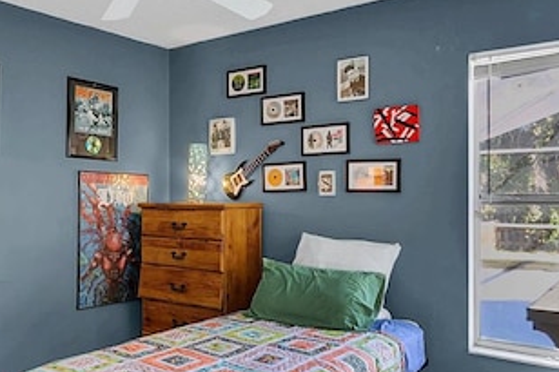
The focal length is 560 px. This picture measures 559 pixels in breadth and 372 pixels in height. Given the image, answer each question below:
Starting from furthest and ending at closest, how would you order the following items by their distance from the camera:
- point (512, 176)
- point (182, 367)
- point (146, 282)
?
point (146, 282) > point (512, 176) > point (182, 367)

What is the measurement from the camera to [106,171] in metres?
4.12

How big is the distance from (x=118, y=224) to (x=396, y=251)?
2068mm

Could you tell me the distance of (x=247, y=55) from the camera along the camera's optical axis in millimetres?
4285

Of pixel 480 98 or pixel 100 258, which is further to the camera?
pixel 100 258

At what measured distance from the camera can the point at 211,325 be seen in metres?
3.17

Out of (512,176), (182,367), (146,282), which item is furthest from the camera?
(146,282)

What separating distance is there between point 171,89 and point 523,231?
2903 millimetres

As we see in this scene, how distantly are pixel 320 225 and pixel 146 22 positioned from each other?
190 cm

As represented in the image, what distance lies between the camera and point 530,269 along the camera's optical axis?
129 inches

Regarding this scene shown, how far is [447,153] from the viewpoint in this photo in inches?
136

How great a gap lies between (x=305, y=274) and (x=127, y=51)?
2.29m

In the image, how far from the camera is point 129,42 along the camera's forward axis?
14.3ft

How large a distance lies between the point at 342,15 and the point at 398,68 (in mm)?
562

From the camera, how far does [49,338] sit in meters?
3.69

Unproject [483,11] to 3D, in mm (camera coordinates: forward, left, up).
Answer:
(3366, -1155, 994)

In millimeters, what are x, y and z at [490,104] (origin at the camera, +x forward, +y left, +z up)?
(3398, -1214, 470)

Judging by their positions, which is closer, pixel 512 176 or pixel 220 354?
pixel 220 354

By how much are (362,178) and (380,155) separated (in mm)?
194

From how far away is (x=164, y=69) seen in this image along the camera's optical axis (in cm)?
469

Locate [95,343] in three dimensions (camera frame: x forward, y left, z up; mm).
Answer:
(3995, 1369, -1169)

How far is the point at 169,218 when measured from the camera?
12.9ft

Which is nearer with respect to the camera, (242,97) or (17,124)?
(17,124)
